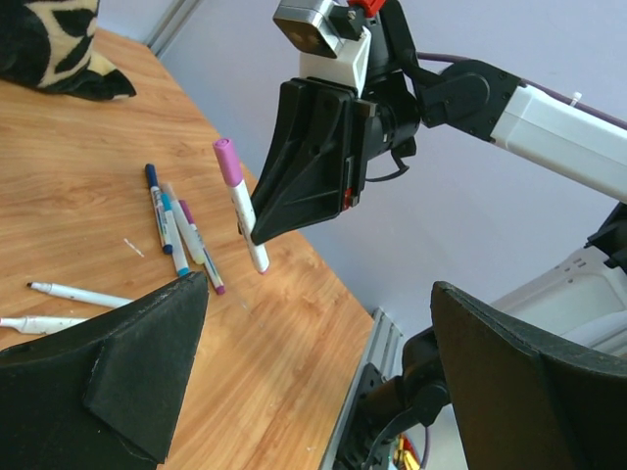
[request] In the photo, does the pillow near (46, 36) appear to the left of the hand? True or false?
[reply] true
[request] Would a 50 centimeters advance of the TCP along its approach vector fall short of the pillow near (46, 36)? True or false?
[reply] false
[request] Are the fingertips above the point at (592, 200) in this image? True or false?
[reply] false
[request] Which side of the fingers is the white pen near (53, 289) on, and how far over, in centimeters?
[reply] 20.5 centimeters left
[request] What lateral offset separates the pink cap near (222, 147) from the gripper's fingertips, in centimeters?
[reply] 6.2 centimeters left
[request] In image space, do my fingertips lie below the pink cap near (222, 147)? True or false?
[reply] true
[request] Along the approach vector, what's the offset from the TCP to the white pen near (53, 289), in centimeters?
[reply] about 7.0 centimeters
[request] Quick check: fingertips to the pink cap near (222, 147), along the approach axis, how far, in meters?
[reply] about 0.113 meters
